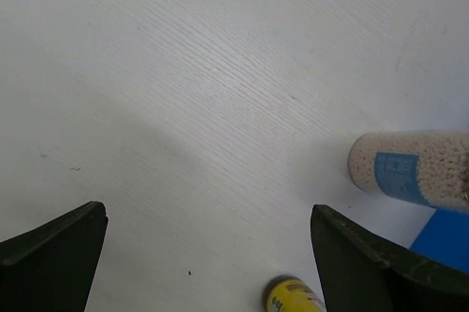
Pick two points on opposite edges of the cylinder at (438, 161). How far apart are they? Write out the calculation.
Actual size ≈ 5.4 cm
Edges: (438, 131), (438, 207)
Size in the image = 207 - 131 = 76 px
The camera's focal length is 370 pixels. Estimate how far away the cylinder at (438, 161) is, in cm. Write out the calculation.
Distance from the camera = focal length * actual size / size in the image = 370 * 5.4 / 76 = 26.3 cm
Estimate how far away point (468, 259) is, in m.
0.291
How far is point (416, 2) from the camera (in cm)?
35.0
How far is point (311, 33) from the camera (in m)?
0.333
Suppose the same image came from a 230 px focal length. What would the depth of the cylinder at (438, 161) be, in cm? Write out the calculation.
Distance from the camera = focal length * actual size / size in the image = 230 * 5.4 / 76 = 16.3 cm
